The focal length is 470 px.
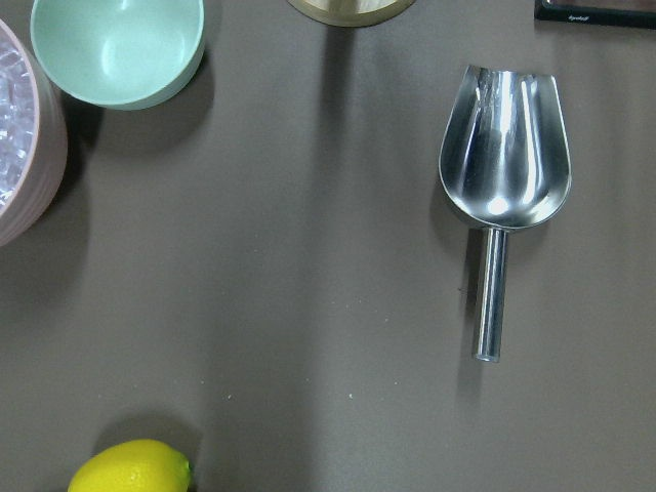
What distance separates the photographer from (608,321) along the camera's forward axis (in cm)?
37.4

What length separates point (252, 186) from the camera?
0.397 meters

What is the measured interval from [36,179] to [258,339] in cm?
19.7

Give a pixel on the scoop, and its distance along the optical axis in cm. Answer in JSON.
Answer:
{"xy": [501, 195], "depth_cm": 35.9}

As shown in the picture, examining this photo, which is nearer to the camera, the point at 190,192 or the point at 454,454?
the point at 454,454

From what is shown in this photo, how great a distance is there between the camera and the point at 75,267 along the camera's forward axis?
0.396m

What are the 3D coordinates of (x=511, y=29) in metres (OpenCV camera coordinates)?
(0.155, -0.182, 0.401)

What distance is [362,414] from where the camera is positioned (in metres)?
0.375

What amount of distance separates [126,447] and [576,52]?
0.473 meters

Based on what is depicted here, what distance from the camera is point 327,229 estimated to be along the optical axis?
1.281ft

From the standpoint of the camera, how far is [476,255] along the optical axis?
38.3cm

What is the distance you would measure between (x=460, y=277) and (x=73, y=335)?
32.1 cm

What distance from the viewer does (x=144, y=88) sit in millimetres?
401

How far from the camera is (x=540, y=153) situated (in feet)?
1.181

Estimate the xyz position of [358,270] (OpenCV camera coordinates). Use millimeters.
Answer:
(24, 21, 386)

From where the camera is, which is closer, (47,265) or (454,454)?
(454,454)

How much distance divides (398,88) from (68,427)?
1.278ft
